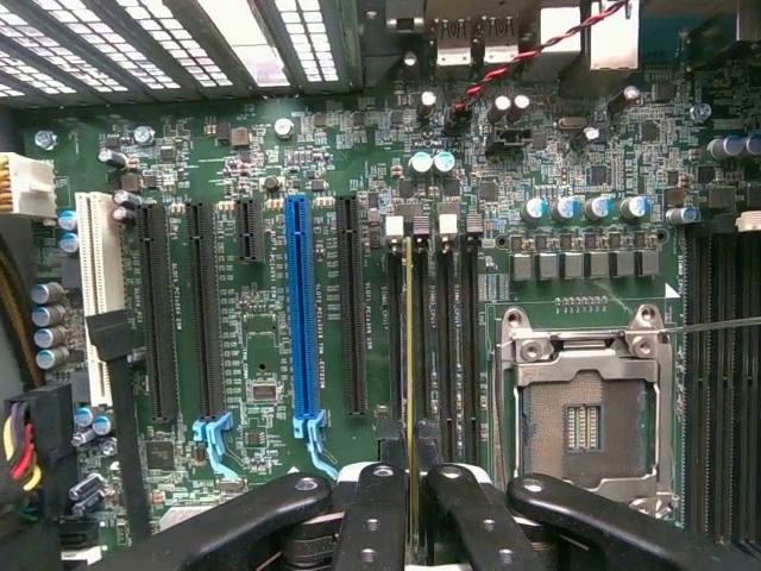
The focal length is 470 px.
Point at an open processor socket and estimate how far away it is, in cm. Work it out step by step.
Location: (583, 416)
Edges: (515, 415), (672, 410)
Apparent size = √((672 - 515)² + (415 - 410)²) = 157 px
True size ≈ 6.7 cm
Depth = focal length · true size / apparent size = 470 · 6.7 / 157 = 20.1 cm
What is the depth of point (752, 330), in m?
0.195
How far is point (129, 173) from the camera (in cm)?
19.6
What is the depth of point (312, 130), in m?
0.194
